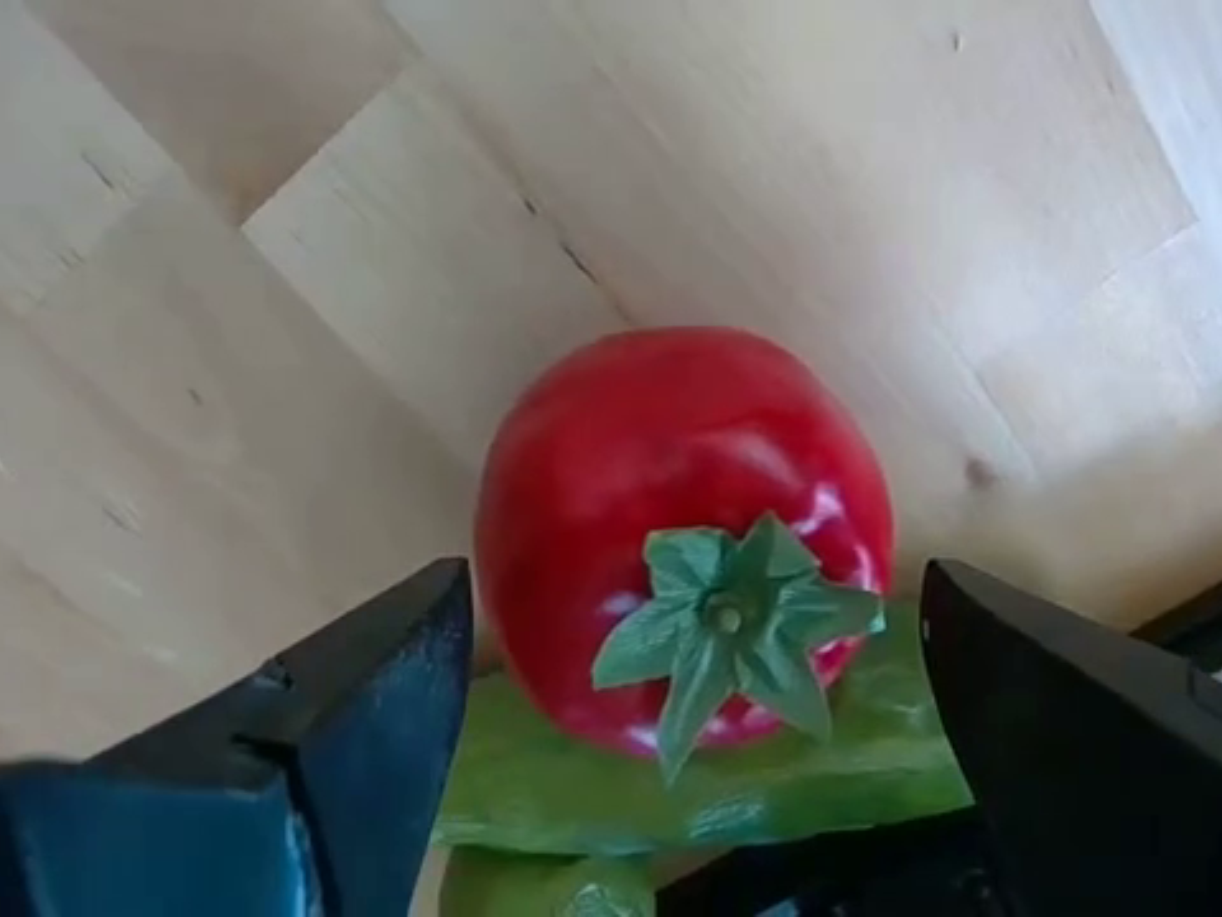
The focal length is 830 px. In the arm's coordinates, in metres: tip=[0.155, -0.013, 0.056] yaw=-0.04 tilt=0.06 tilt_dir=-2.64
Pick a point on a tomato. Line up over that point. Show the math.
Tomato: pixel (683, 561)
Going straight down, the gripper lands at: (709, 599)
Offset right in the picture ≈ -0.003 m
Offset up in the picture ≈ 0.005 m
Picture right, in the arm's axes = (cos(yaw), sin(yaw)) = (cos(-0.04), sin(-0.04)) = (0.999, -0.040)
Picture up, in the arm's axes = (-sin(yaw), cos(yaw)) = (0.040, 0.999)
Move = offset right × picture right + offset up × picture up = -0.003 × (0.999, -0.040) + 0.005 × (0.040, 0.999) = (-0.003, 0.005) m
Target = tip + move = (0.155, -0.013) + (-0.003, 0.005) = (0.152, -0.008) m
Distance to move = √((-0.003)² + 0.005²) = 0.006 m
Lined up to begin with (within 0.02 m)? 0.006 < 0.02, so yes
